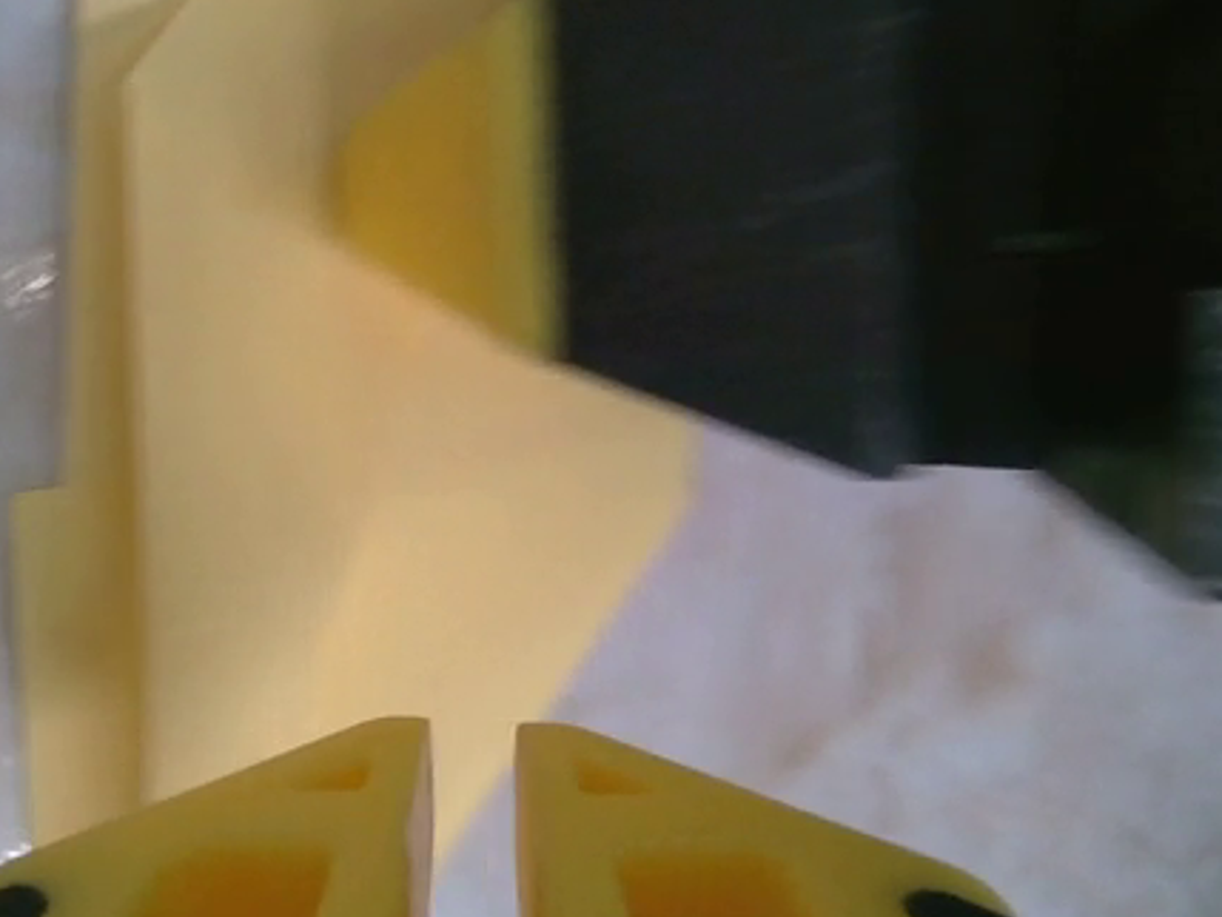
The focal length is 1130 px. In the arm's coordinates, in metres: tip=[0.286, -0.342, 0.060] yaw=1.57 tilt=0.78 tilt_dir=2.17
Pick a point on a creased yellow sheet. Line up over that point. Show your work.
Creased yellow sheet: pixel (223, 599)
Spot straight below the gripper: (221, 643)
Gap right in the picture: about 0.000 m
Gap up in the picture: about 0.005 m
Picture right, in the arm's axes = (cos(yaw), sin(yaw)) = (cos(1.57), sin(1.57)) = (0.001, 1.000)
Picture up, in the arm's axes = (-sin(yaw), cos(yaw)) = (-1.000, 0.001)
Move = gap right * picture right + gap up * picture up = 0.000 * (0.001, 1.000) + 0.005 * (-1.000, 0.001) = (-0.005, 0.000) m
New position = tip + move = (0.286, -0.342) + (-0.005, 0.000) = (0.281, -0.342) m
Distance to move = sqrt((-0.005)^2 + 0.000^2) = 0.005 m
Lined up before moving (within 0.02 m)? 0.005 < 0.02, so yes
